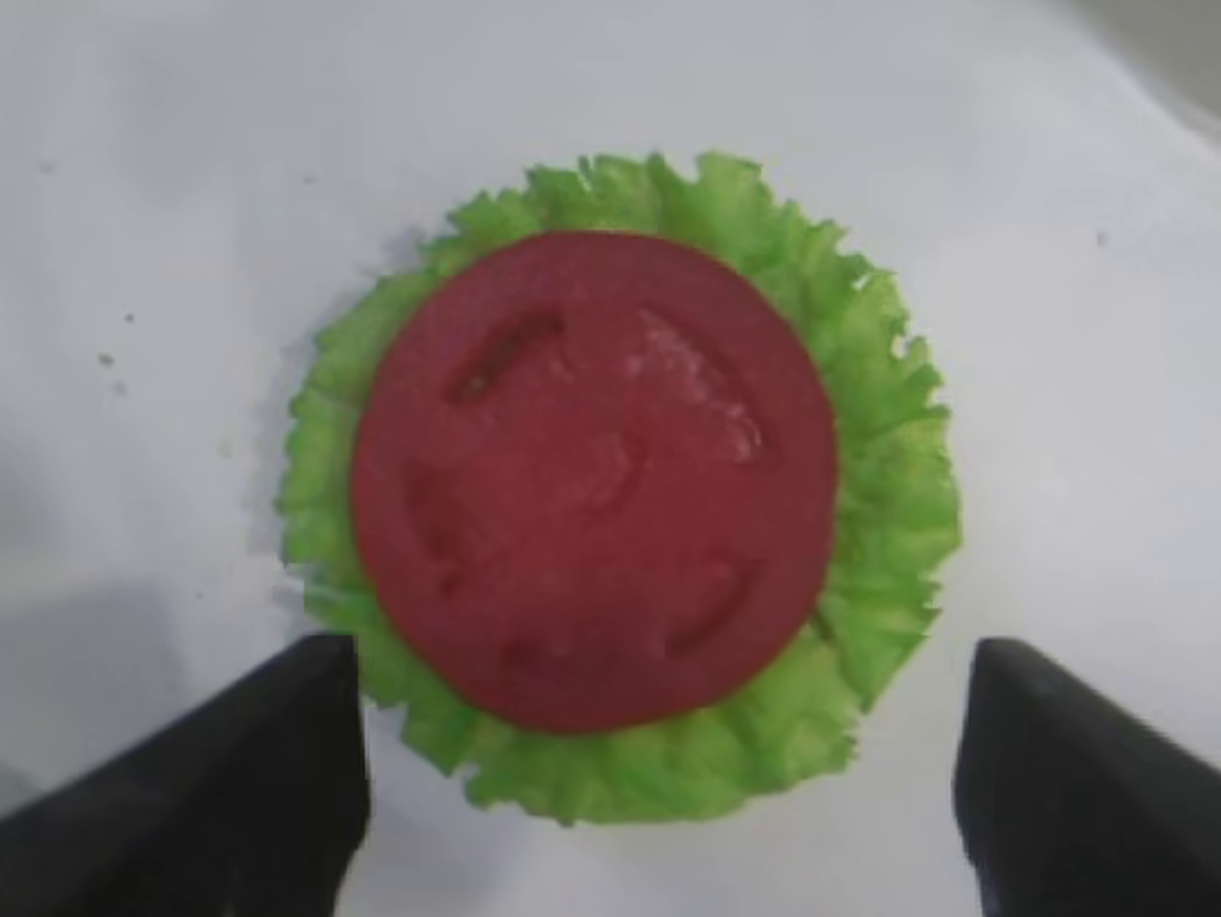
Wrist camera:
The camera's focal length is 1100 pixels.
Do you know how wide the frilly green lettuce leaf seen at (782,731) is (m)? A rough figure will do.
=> Approximately 0.11 meters.
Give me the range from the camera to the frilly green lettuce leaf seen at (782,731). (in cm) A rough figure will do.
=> Approximately 19 centimeters.
